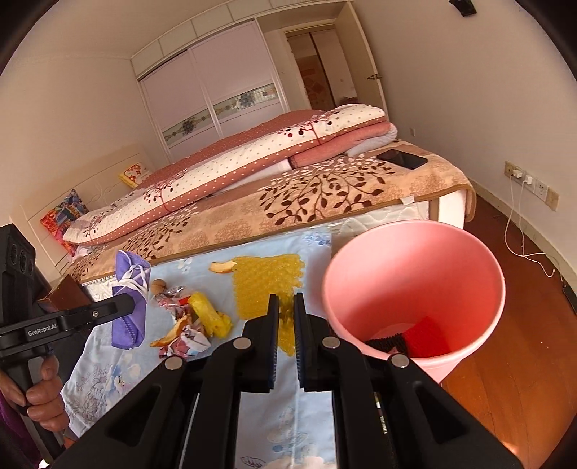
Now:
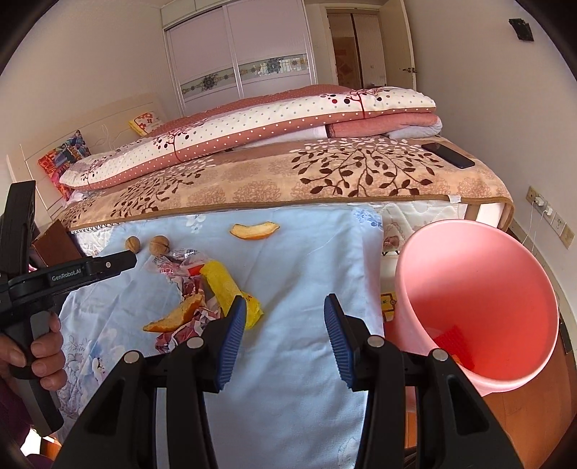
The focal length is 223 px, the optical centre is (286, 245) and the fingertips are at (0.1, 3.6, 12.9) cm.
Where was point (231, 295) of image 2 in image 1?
[208, 314]
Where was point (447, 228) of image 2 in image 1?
[384, 231]
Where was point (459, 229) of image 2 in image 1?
[397, 230]
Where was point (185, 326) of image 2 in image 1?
[177, 339]
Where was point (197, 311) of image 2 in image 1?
[184, 328]
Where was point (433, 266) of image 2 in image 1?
[380, 268]
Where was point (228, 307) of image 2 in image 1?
[207, 324]
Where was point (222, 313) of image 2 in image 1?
[204, 329]
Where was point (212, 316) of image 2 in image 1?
[196, 330]
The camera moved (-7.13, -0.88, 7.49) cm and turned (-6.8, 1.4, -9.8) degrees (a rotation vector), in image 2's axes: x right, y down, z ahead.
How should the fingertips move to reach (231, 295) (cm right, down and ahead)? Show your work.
Same point in image 1: (208, 314)
Lens distortion: too large to triangulate
Depth by eye ≈ 21.6 cm
Right of the camera ≈ -5.5 cm
Down from the camera ≈ 5.0 cm
From the fingertips = (right, down, depth) − fingertips = (-5.5, 5.0, 21.6) − (0.1, 3.6, 12.9) = (-5.6, 1.4, 8.7) cm
Between the fingers? no
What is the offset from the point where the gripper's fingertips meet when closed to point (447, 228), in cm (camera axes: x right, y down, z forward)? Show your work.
Same point in image 1: (384, 231)
Lens distortion: too large to triangulate
Depth by eye ≈ 23.3 cm
Right of the camera ≈ 20.9 cm
Down from the camera ≈ -2.2 cm
From the fingertips = (right, down, depth) − fingertips = (20.9, -2.2, 23.3) − (0.1, 3.6, 12.9) = (20.8, -5.8, 10.4) cm
Between the fingers? no
